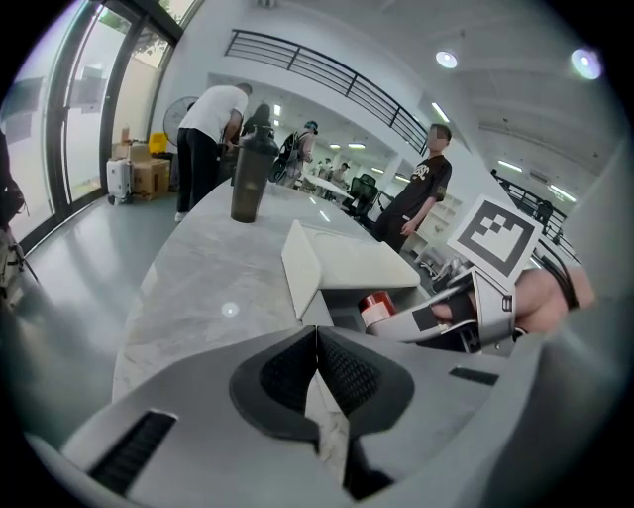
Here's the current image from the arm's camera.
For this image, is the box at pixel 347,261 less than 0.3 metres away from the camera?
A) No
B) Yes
B
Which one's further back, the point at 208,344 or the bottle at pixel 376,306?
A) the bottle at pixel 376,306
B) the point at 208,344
A
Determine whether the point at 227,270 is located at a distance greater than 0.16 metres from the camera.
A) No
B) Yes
B
